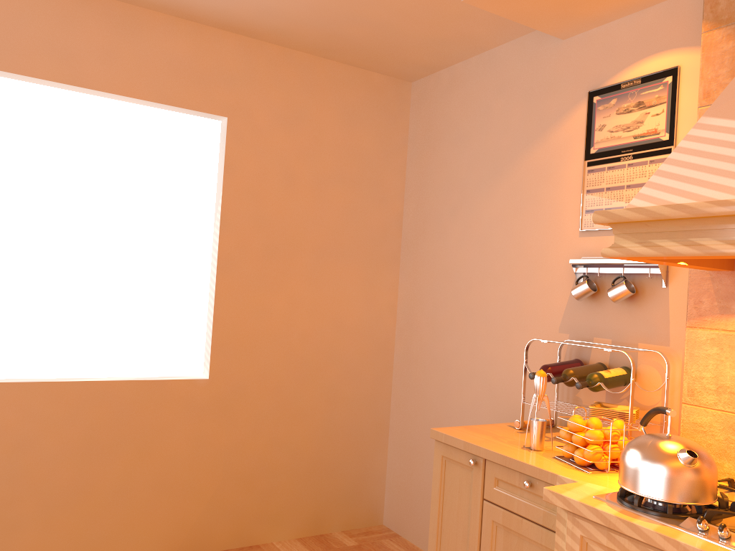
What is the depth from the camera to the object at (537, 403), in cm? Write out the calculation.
Edges: (544, 370), (532, 450)
True span across the line of sight ~ 29.2 cm
Span in the image = sqrt((544 - 532)**2 + (450 - 370)**2) = 81 px
Focal length ~ 640 px
Depth = focal length * true span / span in the image = 640 * 29.2 / 81 = 230.7 cm
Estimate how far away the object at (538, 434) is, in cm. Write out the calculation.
Edges: (538, 418), (534, 450)
True span across the line of sight ~ 11.7 cm
Span in the image = sqrt((538 - 534)**2 + (450 - 418)**2) = 32 px
Depth = focal length * true span / span in the image = 640 * 11.7 / 32 = 234.0 cm
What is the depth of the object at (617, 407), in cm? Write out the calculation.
Edges: (588, 405), (639, 411)
True span across the line of sight ~ 18.7 cm
Span in the image = sqrt((639 - 588)**2 + (411 - 405)**2) = 51 px
Depth = focal length * true span / span in the image = 640 * 18.7 / 51 = 234.7 cm
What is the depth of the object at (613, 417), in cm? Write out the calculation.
Edges: (589, 416), (639, 417)
True span across the line of sight ~ 18.2 cm
Span in the image = sqrt((639 - 589)**2 + (417 - 416)**2) = 50 px
Depth = focal length * true span / span in the image = 640 * 18.2 / 50 = 233.0 cm
